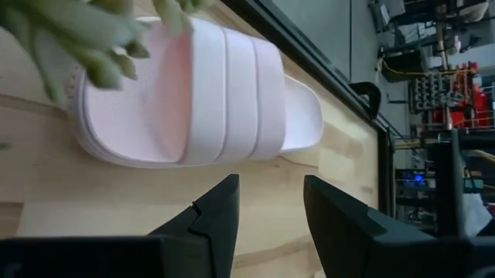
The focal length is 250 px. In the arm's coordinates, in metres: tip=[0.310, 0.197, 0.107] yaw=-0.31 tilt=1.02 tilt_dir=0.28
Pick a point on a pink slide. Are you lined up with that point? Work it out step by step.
Pink slide: pixel (213, 108)
Where the gripper would land if lowered vertically: (144, 182)
Offset right in the image: about 0.013 m
Offset up in the image: about 0.045 m
Image right, in the arm's axes = (cos(yaw), sin(yaw)) = (cos(-0.31), sin(-0.31)) = (0.952, -0.305)
Image up, in the arm's axes = (-sin(yaw), cos(yaw)) = (0.305, 0.952)
Move = offset right * image right + offset up * image up = 0.013 * (0.952, -0.305) + 0.045 * (0.305, 0.952) = (0.026, 0.039) m
Target = tip + move = (0.310, 0.197) + (0.026, 0.039) = (0.336, 0.236) m
Length of the move = sqrt(0.026^2 + 0.039^2) = 0.047 m
Lined up (within 0.02 m)? 0.047 >= 0.02, so no
